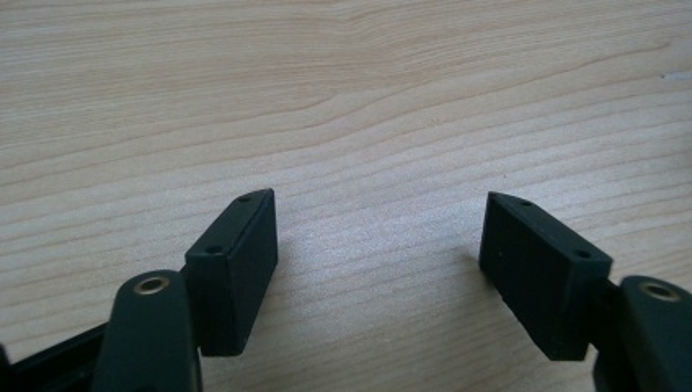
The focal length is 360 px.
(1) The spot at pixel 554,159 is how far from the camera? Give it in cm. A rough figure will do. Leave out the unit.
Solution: 13
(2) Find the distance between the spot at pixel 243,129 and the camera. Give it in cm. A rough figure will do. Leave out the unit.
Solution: 13
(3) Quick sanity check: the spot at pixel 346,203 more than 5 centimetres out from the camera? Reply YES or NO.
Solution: YES.
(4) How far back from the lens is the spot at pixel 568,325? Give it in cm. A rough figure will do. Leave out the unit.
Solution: 6
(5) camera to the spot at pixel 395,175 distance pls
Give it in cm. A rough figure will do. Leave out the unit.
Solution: 13
